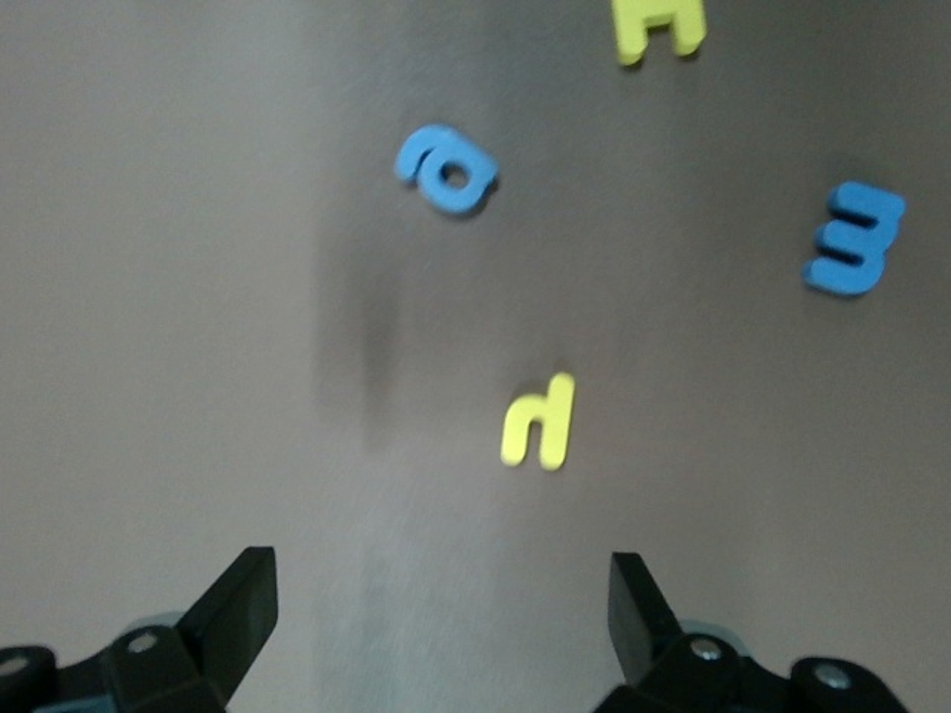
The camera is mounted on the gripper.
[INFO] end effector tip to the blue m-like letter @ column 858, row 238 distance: 18.2 centimetres
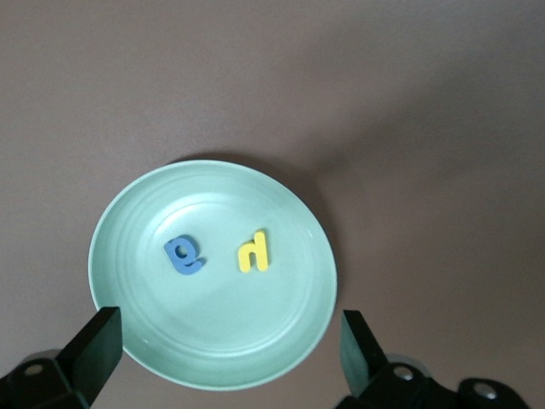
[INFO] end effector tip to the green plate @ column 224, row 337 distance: 17.7 centimetres
